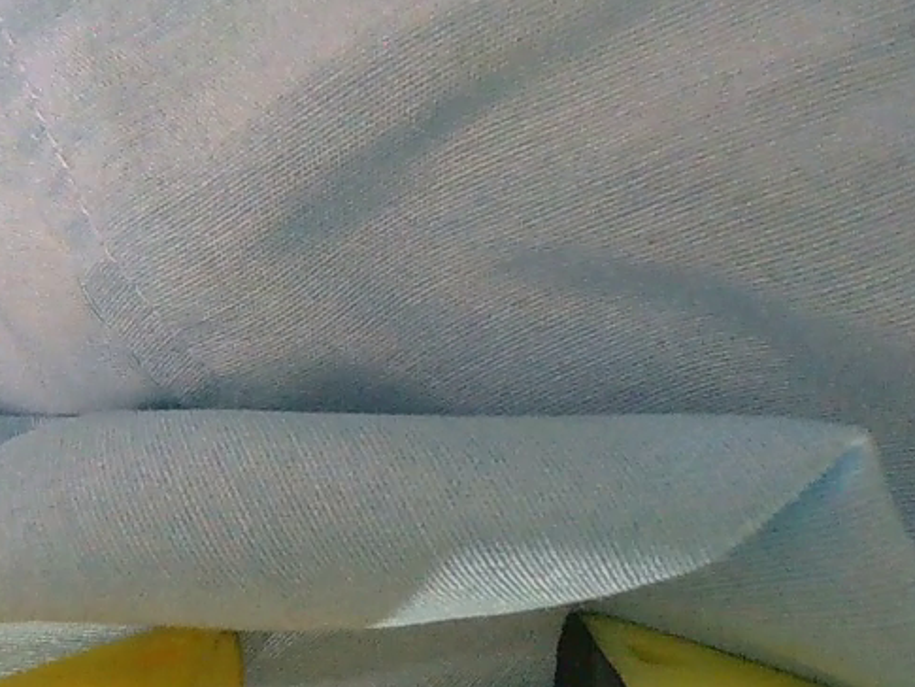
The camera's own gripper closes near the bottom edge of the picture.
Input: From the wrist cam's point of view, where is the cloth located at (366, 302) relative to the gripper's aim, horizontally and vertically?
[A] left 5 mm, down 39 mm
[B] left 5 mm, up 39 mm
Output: B
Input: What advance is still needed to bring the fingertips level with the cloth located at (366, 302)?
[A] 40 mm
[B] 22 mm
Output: B
